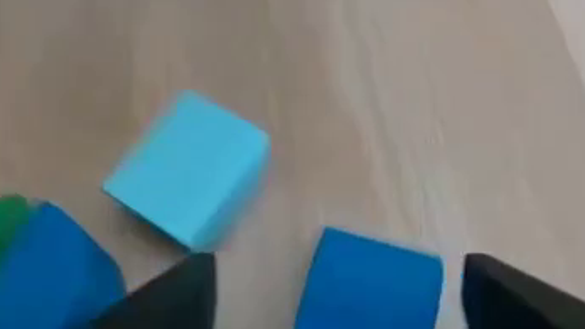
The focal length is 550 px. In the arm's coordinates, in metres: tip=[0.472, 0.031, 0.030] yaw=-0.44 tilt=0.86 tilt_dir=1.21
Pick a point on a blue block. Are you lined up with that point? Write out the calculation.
Blue block: at (368, 314)
Spot straight below the gripper: (340, 303)
Offset right in the image: about 0.007 m
Offset up in the image: about -0.002 m
Image right, in the arm's axes = (cos(yaw), sin(yaw)) = (cos(-0.44), sin(-0.44)) = (0.905, -0.426)
Image up, in the arm's axes = (-sin(yaw), cos(yaw)) = (0.426, 0.905)
Move = offset right * image right + offset up * image up = 0.007 * (0.905, -0.426) + (-0.002) * (0.426, 0.905) = (0.005, -0.005) m
Goal = tip + move = (0.472, 0.031) + (0.005, -0.005) = (0.477, 0.026) m
Distance to move = sqrt(0.005^2 + (-0.005)^2) = 0.007 m
Lined up (within 0.02 m)? 0.007 < 0.02, so yes
